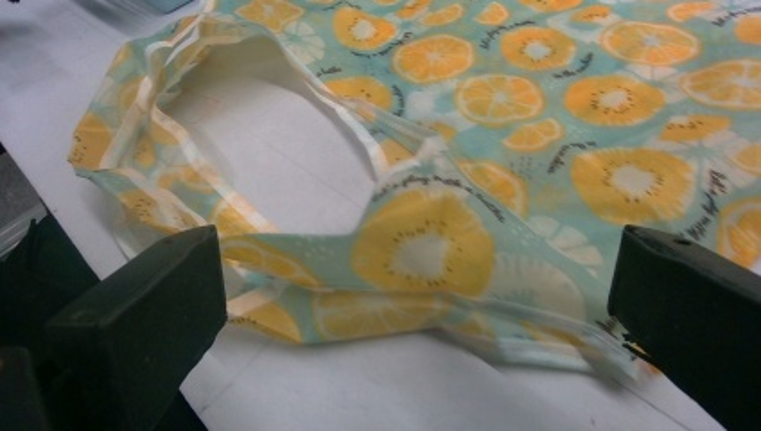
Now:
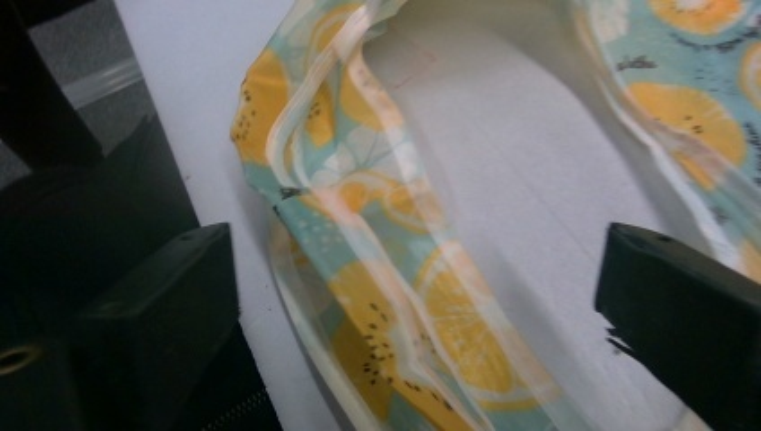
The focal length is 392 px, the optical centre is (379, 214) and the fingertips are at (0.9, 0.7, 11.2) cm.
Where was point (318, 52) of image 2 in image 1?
[127, 109]
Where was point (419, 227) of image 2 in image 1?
[208, 188]
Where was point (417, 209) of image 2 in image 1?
[202, 177]
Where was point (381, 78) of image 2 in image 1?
[178, 117]
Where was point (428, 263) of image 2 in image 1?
[216, 207]
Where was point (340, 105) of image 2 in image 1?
[152, 137]
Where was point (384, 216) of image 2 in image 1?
[184, 187]
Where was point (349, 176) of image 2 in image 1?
[162, 173]
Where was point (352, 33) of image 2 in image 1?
[145, 93]
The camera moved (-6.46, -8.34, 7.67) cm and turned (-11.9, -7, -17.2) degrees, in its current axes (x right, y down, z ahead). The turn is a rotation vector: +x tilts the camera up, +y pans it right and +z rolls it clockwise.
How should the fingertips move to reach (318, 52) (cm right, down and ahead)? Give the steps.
Same point in image 1: (127, 109)
Lens distortion: small
Without the rotation = (127, 109) rotated by (11.9, 7, 17.2) degrees = (223, -41)
Parallax in x = 223 - 318 = -95 px
Pixels from centre = 223 - 379 = -156 px
Depth = (focal length * move right - pixels from centre * move ahead) / parallax = (392 * (-6.46) - (-156) * 7.67) / (-95) = (-2532.32 - (-1196.52)) / (-95) = -1335.8 / (-95) = 14.1 cm
Right of the camera = (x - centre x) * depth / focal length = (318 - 379) * 14.1 / 392 = -2.2 cm
Down from the camera = (y - centre y) * depth / focal length = (52 - 214) * 14.1 / 392 = -5.8 cm
Offset = (right, down, depth) - fingertips = (-2.2, -5.8, 14.1) - (0.9, 0.7, 11.2) = (-3.1, -6.5, 2.9) cm
Between the fingers? no
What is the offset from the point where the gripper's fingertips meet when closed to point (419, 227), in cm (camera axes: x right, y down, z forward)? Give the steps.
Same point in image 1: (208, 188)
Lens distortion: small
Without the rotation = (208, 188) rotated by (11.9, 7, 17.2) degrees = (282, 64)
Parallax in y = 64 - 227 = -163 px
Pixels from centre = 64 - 214 = -150 px
Depth = (focal length * move down - pixels from centre * move ahead) / parallax = (392 * (-8.34) - (-150) * 7.67) / (-163) = (-3269.28 - (-1150.5)) / (-163) = -2118.78 / (-163) = 13.0 cm
Right of the camera = (x - centre x) * depth / focal length = (419 - 379) * 13.0 / 392 = 1.3 cm
Down from the camera = (y - centre y) * depth / focal length = (227 - 214) * 13.0 / 392 = 0.4 cm
Offset = (right, down, depth) - fingertips = (1.3, 0.4, 13.0) - (0.9, 0.7, 11.2) = (0.4, -0.3, 1.8) cm
Between the fingers? no
